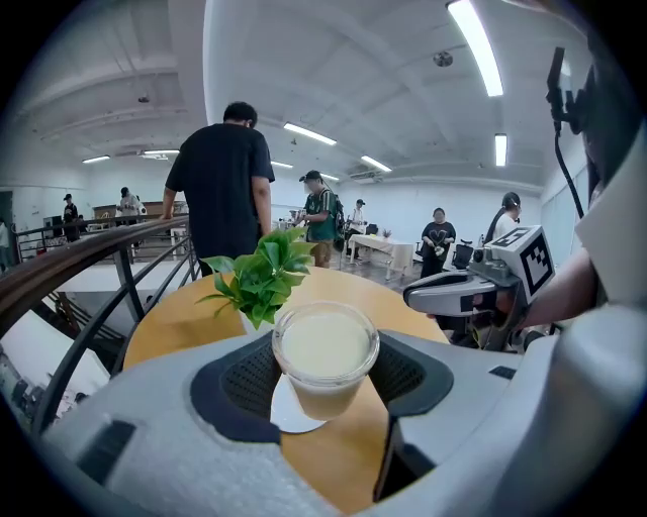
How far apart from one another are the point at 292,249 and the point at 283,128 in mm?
4699

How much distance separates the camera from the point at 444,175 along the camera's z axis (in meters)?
3.385

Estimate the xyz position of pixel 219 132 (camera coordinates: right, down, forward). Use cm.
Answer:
(-53.4, -63.6, 55.5)

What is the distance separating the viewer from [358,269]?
3461mm

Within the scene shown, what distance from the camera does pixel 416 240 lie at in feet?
14.844

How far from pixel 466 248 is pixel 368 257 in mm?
2742

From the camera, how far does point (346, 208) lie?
6001mm

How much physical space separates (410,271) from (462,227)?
2.109 m

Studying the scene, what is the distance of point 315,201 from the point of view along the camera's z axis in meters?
1.964

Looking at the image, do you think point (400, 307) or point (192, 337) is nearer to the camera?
point (192, 337)

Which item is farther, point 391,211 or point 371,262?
point 391,211

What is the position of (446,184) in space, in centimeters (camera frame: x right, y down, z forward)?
(372.7, -223.5, 367.3)

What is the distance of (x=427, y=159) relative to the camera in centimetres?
366.9

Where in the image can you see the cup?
[327, 353]

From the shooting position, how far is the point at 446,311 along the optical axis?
5.63 inches

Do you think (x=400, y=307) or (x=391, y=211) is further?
(x=391, y=211)

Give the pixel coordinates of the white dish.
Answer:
(287, 414)

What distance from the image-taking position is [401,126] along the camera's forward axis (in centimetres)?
285.0

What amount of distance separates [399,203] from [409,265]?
2.841m
